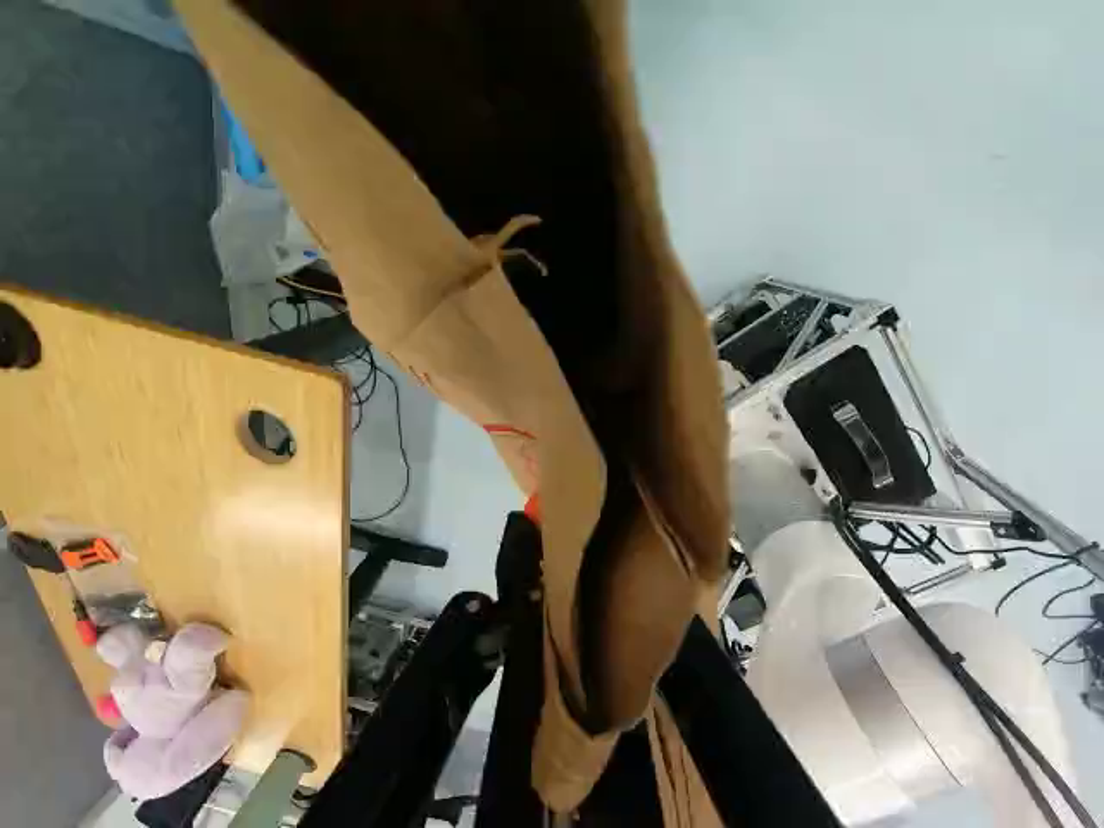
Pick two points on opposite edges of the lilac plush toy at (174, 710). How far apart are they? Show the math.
Physical span ≈ 23.0 cm
Edges: (170, 642), (180, 785)
Apparent span = √((180 - 170)² + (785 - 642)²) = 143 px
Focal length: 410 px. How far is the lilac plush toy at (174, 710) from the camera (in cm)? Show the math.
Depth = focal length × physical span / apparent span = 410 × 23.0 / 143 = 65.9 cm
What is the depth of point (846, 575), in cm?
42.2
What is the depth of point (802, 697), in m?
0.34
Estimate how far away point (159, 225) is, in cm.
82.1
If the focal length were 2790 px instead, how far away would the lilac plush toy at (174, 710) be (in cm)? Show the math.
Depth = focal length × physical span / apparent span = 2790 × 23.0 / 143 = 448.7 cm
